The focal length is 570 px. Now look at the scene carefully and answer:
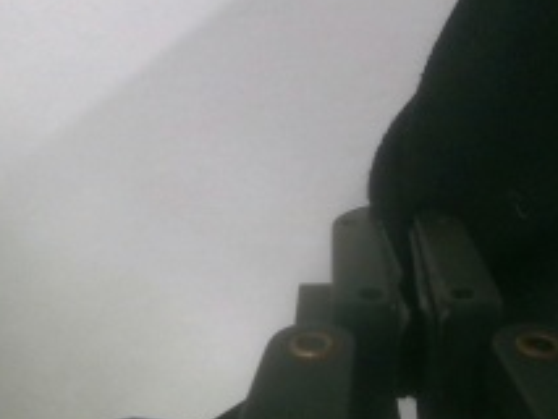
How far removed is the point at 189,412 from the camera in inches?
8.73

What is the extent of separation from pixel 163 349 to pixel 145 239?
4.3 centimetres

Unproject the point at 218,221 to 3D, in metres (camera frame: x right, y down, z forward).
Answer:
(-0.024, 0.005, 0.232)

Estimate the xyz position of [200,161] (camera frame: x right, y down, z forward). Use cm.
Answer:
(-3.1, -1.9, 23.5)

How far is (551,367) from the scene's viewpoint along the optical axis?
0.065 m

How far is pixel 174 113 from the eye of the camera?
23.7 centimetres

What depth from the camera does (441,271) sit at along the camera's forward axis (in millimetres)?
85

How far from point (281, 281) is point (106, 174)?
0.081m

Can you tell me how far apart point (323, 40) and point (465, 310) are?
188mm

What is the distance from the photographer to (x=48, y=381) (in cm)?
22.2

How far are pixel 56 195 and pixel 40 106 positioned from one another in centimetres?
3.6

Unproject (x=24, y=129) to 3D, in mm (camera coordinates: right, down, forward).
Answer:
(-99, -31, 235)

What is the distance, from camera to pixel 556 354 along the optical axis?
6.8 centimetres

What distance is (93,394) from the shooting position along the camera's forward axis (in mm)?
222

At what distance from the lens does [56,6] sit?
242 mm

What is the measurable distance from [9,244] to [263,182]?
0.100 metres

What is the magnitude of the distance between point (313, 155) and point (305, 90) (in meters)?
0.028

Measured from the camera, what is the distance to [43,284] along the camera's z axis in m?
0.227
